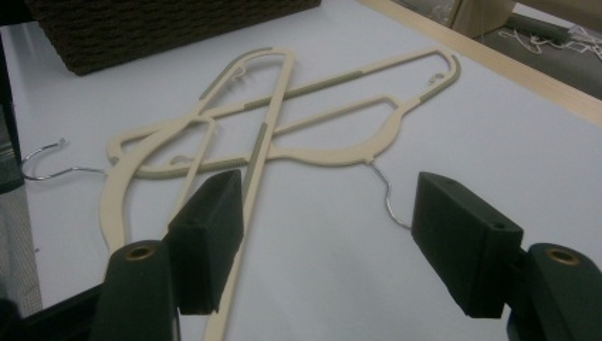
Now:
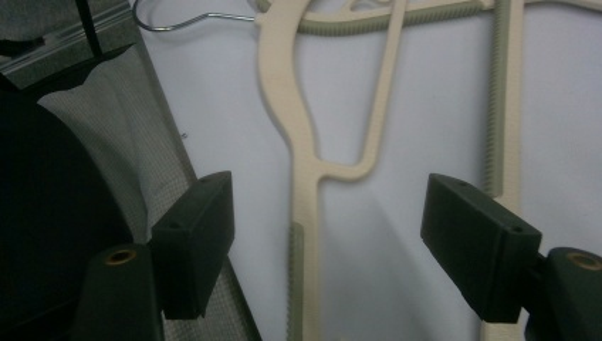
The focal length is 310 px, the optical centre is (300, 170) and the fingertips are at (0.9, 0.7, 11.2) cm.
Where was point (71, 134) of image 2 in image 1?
out of view
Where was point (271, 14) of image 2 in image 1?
[117, 167]
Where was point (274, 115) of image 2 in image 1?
[103, 233]
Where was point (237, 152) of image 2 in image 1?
[73, 259]
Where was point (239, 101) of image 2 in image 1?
[83, 225]
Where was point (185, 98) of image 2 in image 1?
[44, 225]
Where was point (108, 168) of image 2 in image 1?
out of view
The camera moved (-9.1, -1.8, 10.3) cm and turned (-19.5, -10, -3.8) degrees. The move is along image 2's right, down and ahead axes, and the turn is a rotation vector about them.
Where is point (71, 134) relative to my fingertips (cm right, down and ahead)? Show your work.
In image 1: out of view, so can't triangulate
Depth ≈ 21.5 cm
Right of the camera ≈ -16.1 cm
Down from the camera ≈ -2.5 cm
Offset = (right, down, depth) - fingertips = (-16.1, -2.5, 21.5) - (0.9, 0.7, 11.2) = (-17.0, -3.2, 10.3) cm
Between the fingers? no
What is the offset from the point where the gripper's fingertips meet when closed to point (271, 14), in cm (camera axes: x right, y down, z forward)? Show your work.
In image 1: (117, 167)
Lens distortion: small
With the camera's turn undone = (117, 167) rotated by (19.5, 10, 3.8) degrees = (179, 51)
Disparity in x = 179 - 271 = -92 px
Pixels from centre = 179 - 300 = -121 px
Depth = (focal length * move right - pixels from centre * move ahead) / disparity = (310 * (-9.1) - (-121) * 10.3) / (-92) = (-2821 - (-1246.3)) / (-92) = -1574.7 / (-92) = 17.1 cm
Right of the camera = (x - centre x) * depth / focal length = (271 - 300) * 17.1 / 310 = -1.6 cm
Down from the camera = (y - centre y) * depth / focal length = (14 - 170) * 17.1 / 310 = -8.6 cm
Offset = (right, down, depth) - fingertips = (-1.6, -8.6, 17.1) - (0.9, 0.7, 11.2) = (-2.5, -9.3, 5.9) cm
Between the fingers? no
